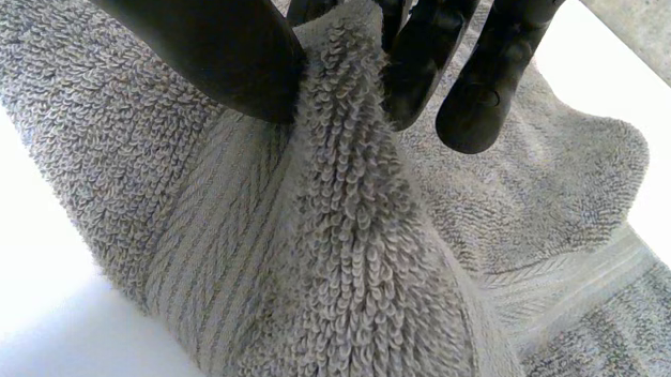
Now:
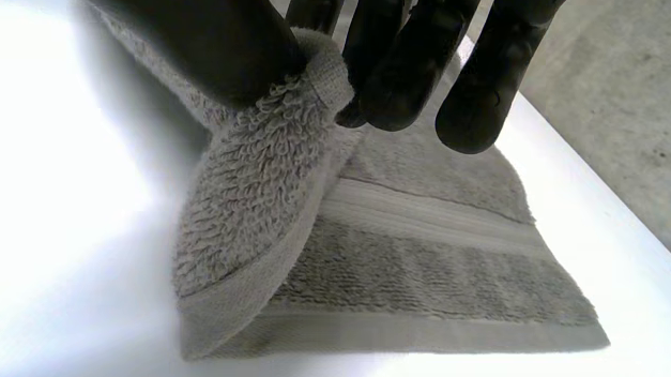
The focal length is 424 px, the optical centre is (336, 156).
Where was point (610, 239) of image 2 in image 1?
[666, 126]
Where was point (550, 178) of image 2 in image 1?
[606, 71]
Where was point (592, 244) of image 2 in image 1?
[650, 131]
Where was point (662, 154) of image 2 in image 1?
out of view
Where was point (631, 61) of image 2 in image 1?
out of view
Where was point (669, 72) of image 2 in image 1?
out of view
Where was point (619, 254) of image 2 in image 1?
out of view
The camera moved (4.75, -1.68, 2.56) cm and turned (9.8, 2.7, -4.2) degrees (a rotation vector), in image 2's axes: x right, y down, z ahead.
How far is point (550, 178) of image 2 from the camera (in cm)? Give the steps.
Match in image 1: (606, 71)
Lens distortion: small
With the camera's turn undone = (606, 71) rotated by (-9.8, -2.7, 4.2) degrees = (578, 164)
Shift in x = 578 - 550 = 28 px
Pixels from centre = 578 - 336 = 242 px
Depth = (focal length · move right - pixels from centre · move ahead) / shift = (424 · 4.75 - 242 · 2.56) / 28 = (2014 - 619.52) / 28 = 1394.48 / 28 = 49.8 cm
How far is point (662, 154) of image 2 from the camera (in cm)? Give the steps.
Match in image 1: out of view, so can't triangulate
Depth ≈ 56.1 cm
